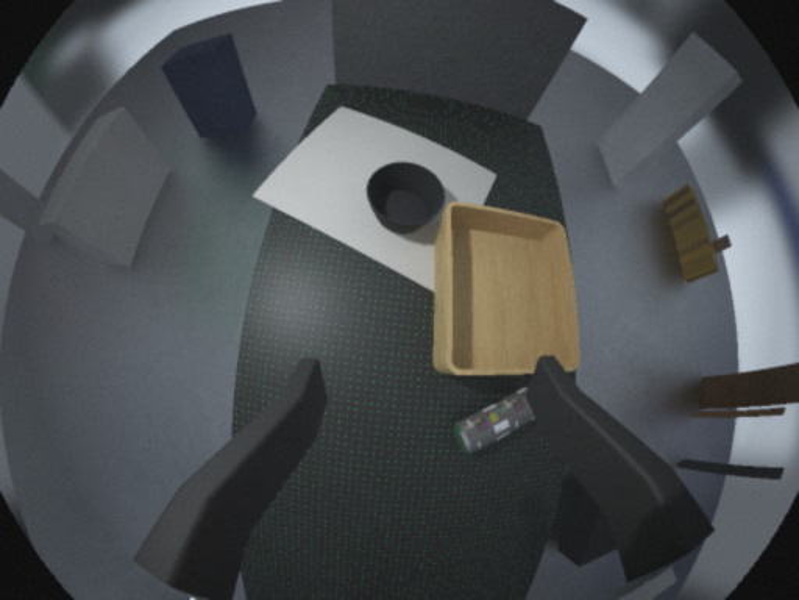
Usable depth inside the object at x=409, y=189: 6.1 centimeters
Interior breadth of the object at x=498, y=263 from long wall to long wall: 21.0 centimeters
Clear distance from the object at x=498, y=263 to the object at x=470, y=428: 2.4 centimeters
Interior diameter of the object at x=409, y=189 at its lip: 12.1 centimeters
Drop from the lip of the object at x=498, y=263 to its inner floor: 6.9 centimeters
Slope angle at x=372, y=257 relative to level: 1°
